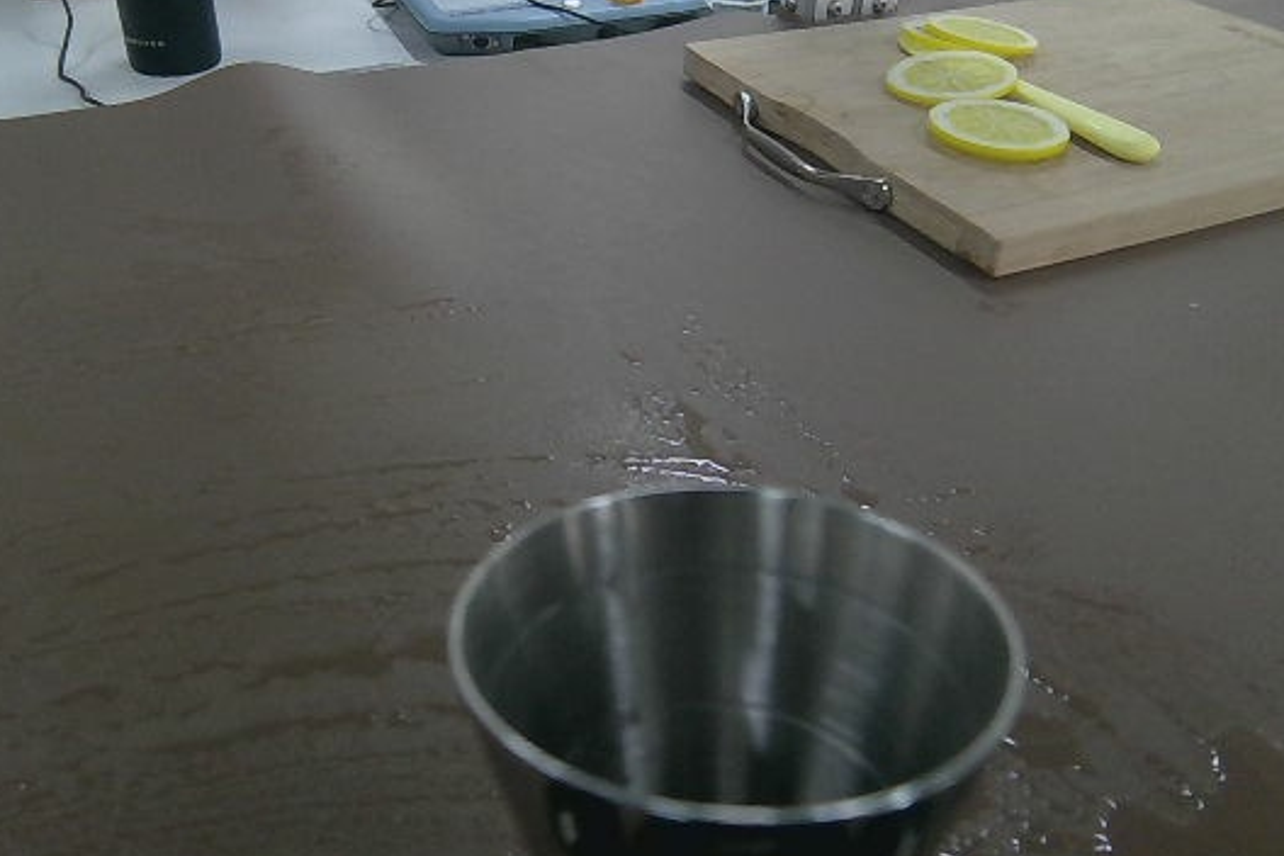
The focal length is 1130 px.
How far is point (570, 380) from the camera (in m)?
0.358
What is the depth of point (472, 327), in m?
0.384
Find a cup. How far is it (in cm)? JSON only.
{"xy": [740, 691], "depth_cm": 20.1}
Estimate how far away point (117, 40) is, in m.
0.955
